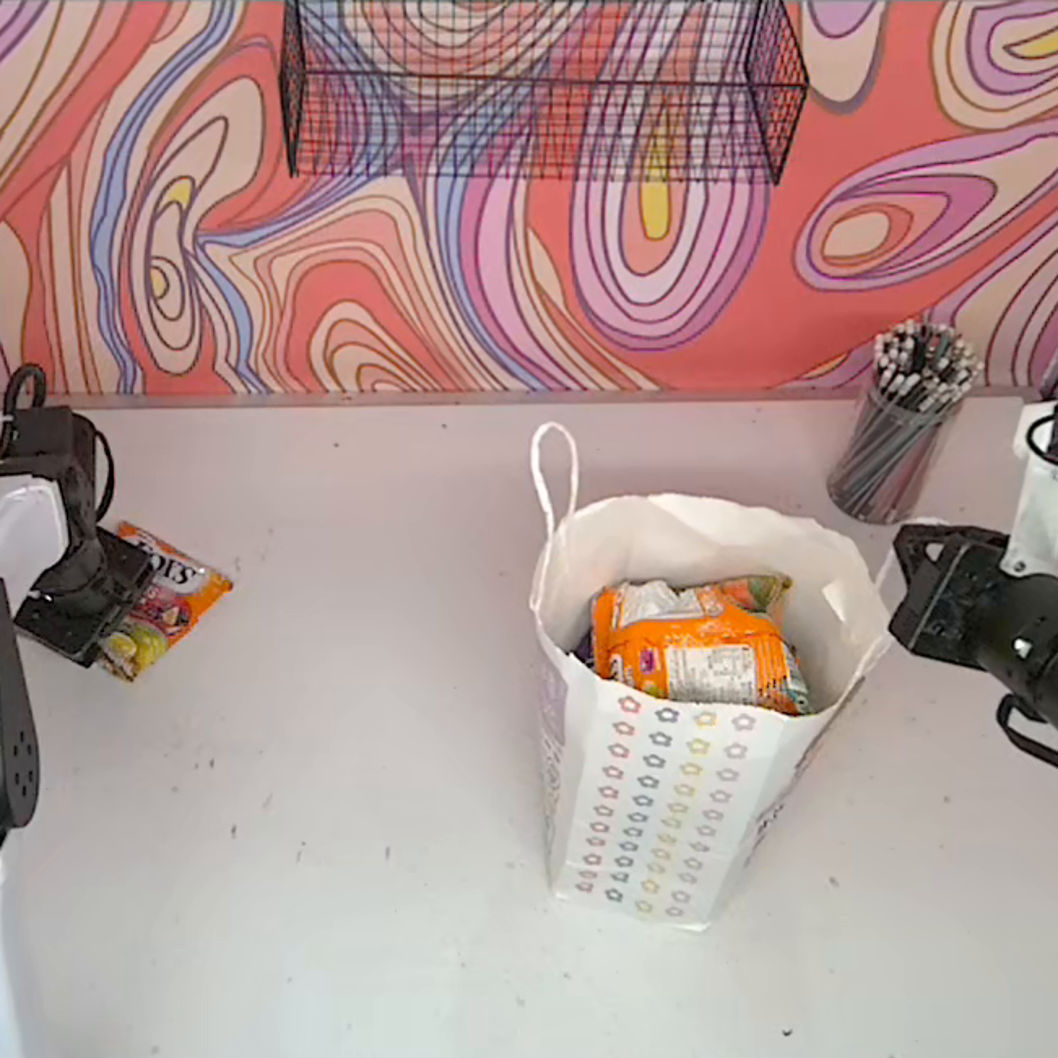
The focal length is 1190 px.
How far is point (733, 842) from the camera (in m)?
0.794
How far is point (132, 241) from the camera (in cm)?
113.8
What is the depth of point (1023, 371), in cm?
128.5
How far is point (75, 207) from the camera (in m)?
1.106
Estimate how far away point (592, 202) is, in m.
1.118
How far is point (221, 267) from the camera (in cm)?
116.1
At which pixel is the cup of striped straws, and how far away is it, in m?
(925, 371), 1.016 m
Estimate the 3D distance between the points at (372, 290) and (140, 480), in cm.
33.8
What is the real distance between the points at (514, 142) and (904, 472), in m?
0.467
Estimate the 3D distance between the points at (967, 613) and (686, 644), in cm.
23.5
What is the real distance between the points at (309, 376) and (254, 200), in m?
0.214
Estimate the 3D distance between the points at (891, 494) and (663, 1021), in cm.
53.4
